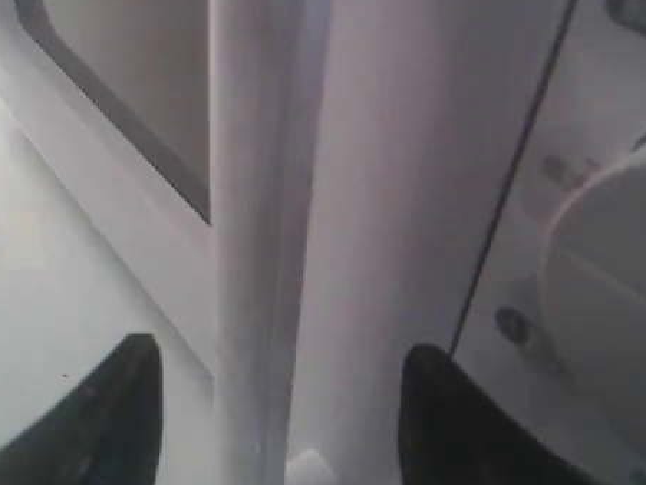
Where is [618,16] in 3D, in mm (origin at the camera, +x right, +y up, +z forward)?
(32, 25, 79)

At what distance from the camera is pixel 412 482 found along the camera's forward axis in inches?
4.32

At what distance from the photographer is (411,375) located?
111mm

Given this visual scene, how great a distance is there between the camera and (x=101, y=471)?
0.276 ft

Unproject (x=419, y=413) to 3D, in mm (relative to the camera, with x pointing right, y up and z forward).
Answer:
(14, -25, 106)

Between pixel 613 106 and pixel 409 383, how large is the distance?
5.1cm

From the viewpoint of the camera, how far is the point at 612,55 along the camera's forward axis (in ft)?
0.267

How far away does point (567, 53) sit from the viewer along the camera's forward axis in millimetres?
86

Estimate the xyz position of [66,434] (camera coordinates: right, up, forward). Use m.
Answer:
(-0.030, -0.023, 0.084)

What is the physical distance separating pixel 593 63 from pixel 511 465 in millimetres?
47

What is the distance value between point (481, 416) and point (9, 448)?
0.058 meters

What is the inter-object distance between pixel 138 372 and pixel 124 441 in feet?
0.033

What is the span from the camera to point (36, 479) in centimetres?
7.4

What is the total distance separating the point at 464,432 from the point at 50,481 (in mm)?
49

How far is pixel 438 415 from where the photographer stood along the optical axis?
0.321 ft

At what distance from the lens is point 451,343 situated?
0.402 ft

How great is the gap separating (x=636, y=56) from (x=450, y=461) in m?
0.053

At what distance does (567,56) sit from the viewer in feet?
0.281
